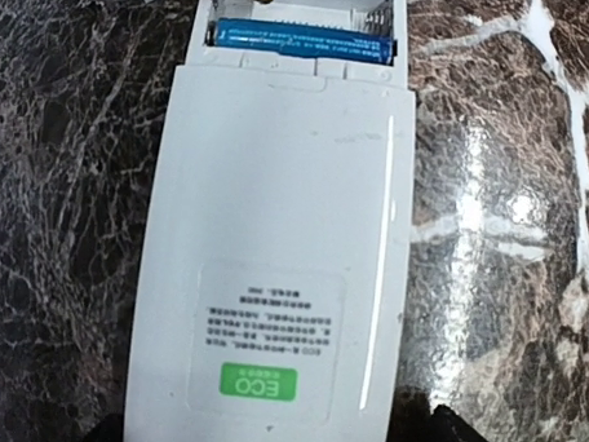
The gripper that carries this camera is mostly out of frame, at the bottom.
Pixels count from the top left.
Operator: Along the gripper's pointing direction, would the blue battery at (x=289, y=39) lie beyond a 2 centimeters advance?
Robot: Yes
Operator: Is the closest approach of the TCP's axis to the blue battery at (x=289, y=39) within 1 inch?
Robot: No
